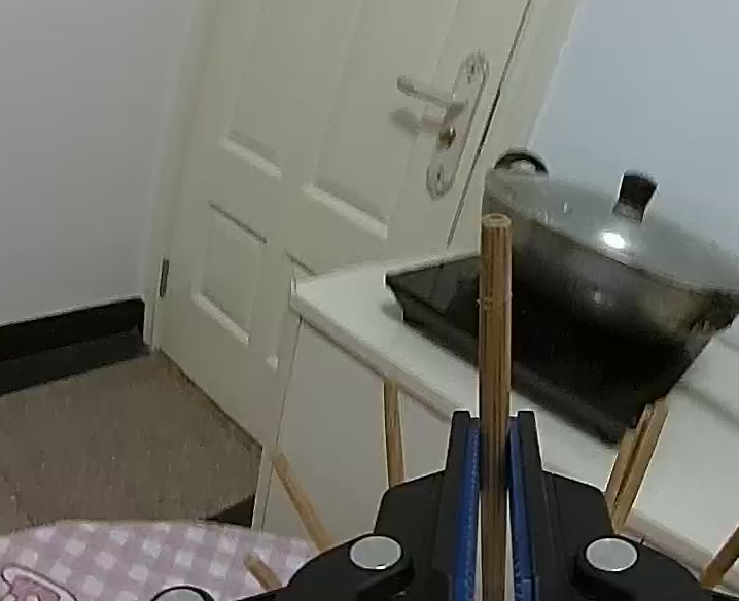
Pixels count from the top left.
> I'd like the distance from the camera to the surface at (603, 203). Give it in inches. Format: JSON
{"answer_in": 26.9}
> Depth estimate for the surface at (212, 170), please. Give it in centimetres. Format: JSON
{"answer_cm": 149.1}
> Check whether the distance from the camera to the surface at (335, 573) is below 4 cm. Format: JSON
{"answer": false}
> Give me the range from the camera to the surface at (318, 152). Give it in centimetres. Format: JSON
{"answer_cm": 125.3}
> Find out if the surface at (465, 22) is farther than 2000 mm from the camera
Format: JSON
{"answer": false}
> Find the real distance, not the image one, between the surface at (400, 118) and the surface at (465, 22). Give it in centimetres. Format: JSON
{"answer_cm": 21.0}
